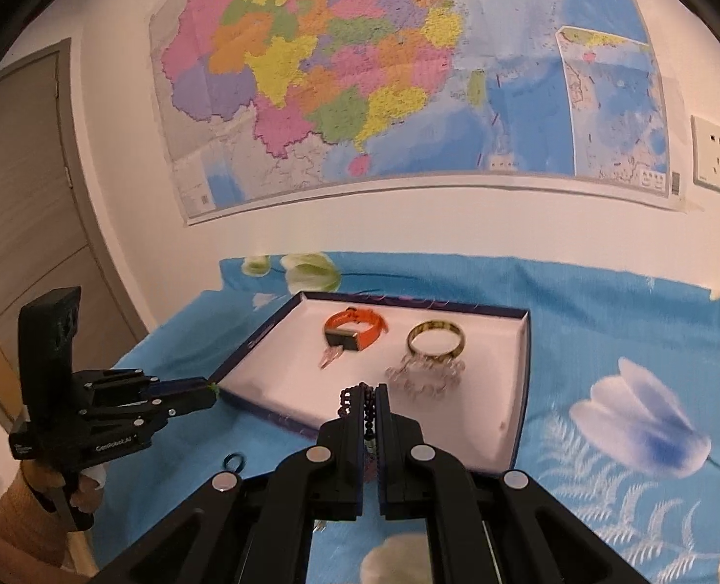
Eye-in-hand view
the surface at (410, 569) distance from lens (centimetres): 12.3
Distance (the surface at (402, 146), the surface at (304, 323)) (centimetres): 26.5
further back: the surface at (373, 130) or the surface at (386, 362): surface at (373, 130)
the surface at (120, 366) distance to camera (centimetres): 39.6
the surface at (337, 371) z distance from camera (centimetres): 30.2
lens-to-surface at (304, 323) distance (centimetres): 39.4
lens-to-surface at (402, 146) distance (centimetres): 34.9
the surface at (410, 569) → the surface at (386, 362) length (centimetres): 20.1
